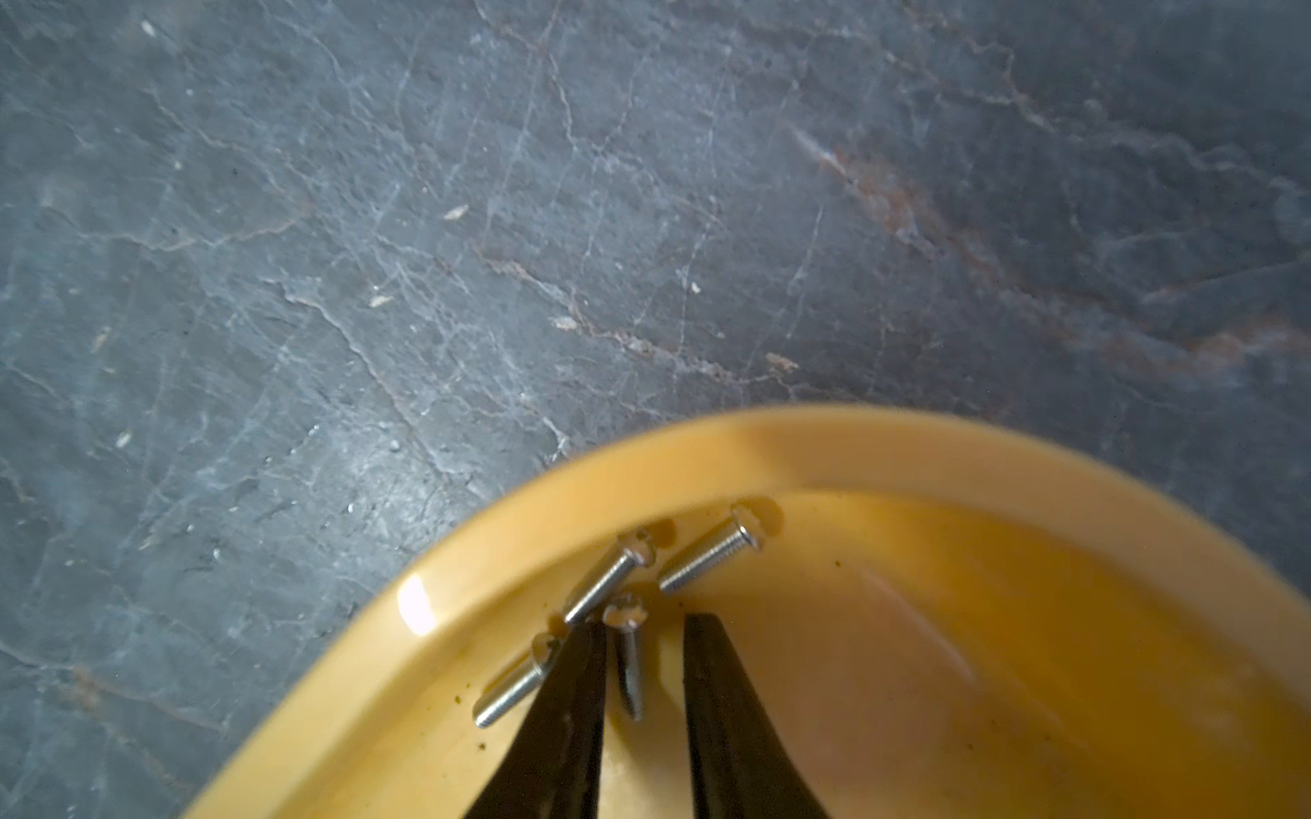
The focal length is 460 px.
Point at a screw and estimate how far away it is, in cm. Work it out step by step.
Pixel: (739, 533)
Opposite edges: (670, 592), (757, 518)
Size in pixels = sqrt((757 - 670)**2 + (592 - 518)**2) = 114 px
Real size ~ 2.3 cm
Distance = focal length * real size / size in pixels = 460 * 2.3 / 114 = 9.3 cm
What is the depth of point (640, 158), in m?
0.099
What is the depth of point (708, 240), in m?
0.098
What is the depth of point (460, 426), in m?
0.101
